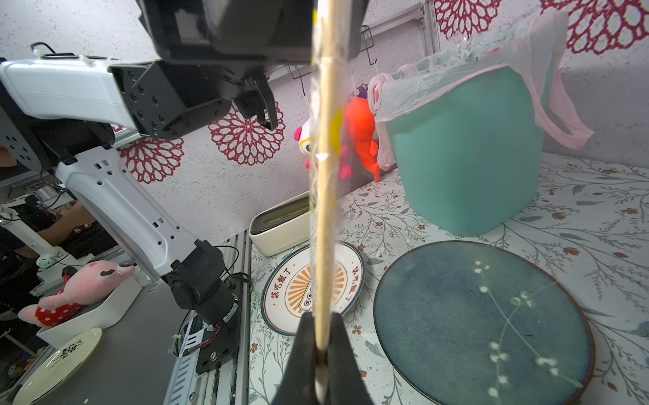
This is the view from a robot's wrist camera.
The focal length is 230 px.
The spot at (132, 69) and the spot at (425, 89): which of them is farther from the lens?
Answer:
The spot at (425, 89)
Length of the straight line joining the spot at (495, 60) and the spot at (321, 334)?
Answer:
32.8 cm
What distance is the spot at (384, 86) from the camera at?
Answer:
35.2 cm
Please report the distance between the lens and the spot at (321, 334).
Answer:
7.4 cm
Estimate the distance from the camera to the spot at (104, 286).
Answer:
56.3 cm
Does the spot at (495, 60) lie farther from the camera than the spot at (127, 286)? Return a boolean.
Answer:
False
